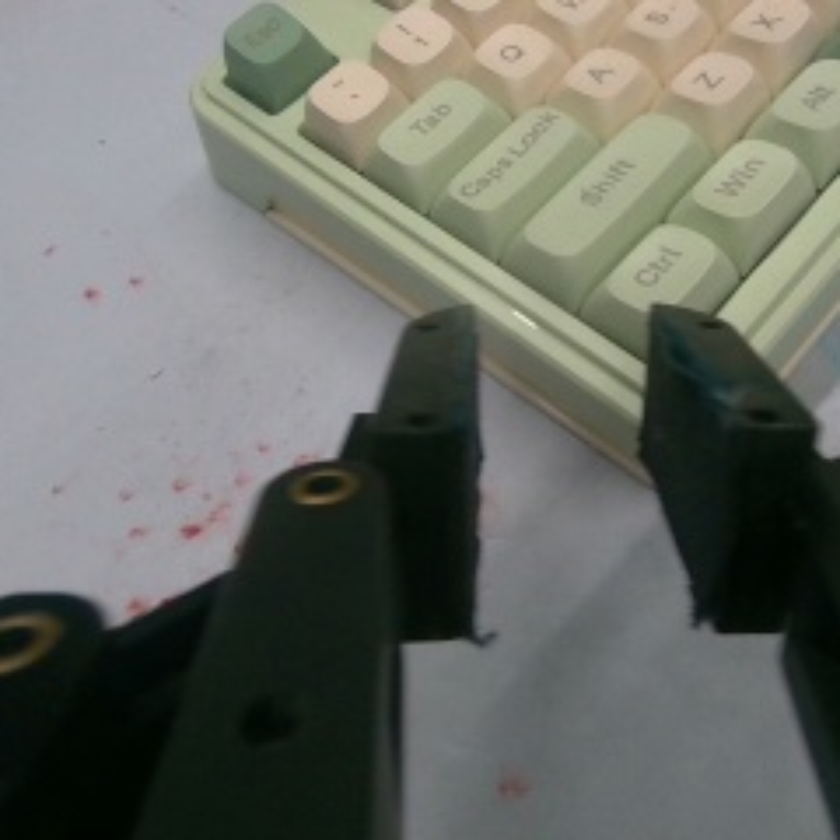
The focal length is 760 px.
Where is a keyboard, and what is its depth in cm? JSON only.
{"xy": [554, 162], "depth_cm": 14.0}
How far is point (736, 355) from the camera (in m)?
0.093
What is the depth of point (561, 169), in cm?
14.1
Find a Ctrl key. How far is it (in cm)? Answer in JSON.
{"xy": [677, 271], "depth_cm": 12.5}
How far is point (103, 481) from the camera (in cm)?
16.2
